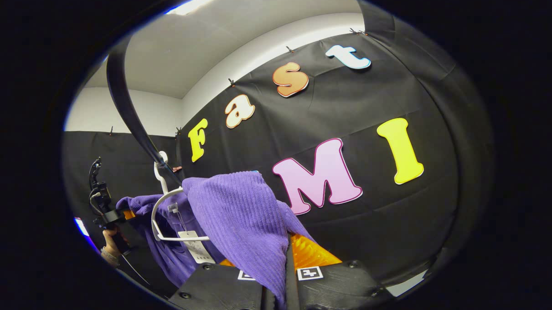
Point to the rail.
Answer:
(131,112)

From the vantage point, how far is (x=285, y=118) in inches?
27.61

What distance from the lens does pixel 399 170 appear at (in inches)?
16.28

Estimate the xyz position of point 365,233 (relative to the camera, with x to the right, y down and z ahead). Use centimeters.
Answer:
(37.6, 37.1, 44.2)

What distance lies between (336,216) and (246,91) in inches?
37.66

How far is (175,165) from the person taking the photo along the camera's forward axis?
1.11 m

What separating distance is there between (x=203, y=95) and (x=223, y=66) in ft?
1.75

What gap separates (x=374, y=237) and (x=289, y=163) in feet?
1.82

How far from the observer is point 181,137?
1.20 meters

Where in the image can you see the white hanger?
(154,213)

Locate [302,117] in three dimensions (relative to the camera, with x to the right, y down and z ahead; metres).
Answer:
(0.123, -0.200, 0.657)

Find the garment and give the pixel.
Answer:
[240, 217]

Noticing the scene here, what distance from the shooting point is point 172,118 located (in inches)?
63.91

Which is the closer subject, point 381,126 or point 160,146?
point 381,126

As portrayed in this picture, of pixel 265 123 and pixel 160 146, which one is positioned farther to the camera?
pixel 160 146

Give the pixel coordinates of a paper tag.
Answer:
(195,247)

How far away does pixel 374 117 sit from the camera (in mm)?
493

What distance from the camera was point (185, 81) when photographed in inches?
68.57

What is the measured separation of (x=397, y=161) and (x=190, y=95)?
8.207 feet

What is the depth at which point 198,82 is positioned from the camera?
1.77 meters

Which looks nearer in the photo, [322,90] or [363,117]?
[363,117]
